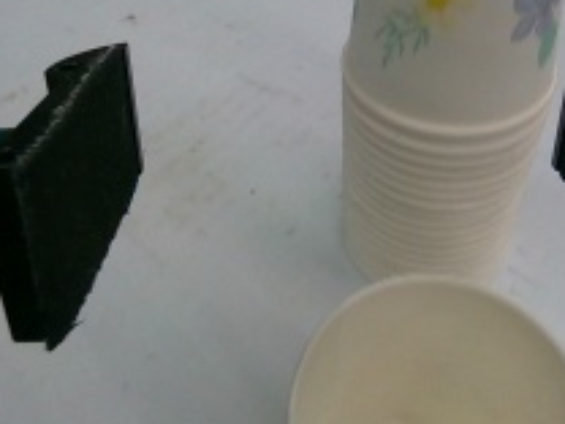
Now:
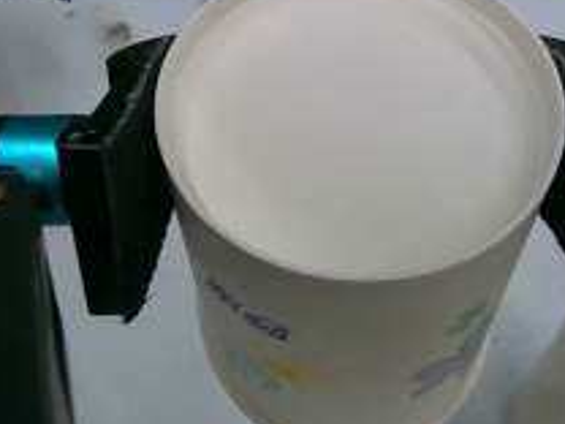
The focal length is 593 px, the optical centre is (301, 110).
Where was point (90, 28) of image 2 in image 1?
out of view
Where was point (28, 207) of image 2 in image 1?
on the gripper
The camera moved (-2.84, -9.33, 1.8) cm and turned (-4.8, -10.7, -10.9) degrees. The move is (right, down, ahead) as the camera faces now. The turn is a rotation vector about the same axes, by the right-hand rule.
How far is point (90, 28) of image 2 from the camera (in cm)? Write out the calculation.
In image 1: out of view, so can't triangulate
Estimated depth ≈ 46.5 cm
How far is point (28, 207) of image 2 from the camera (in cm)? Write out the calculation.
In image 1: it moves with the camera, so can't triangulate
Estimated depth ≈ 6.6 cm
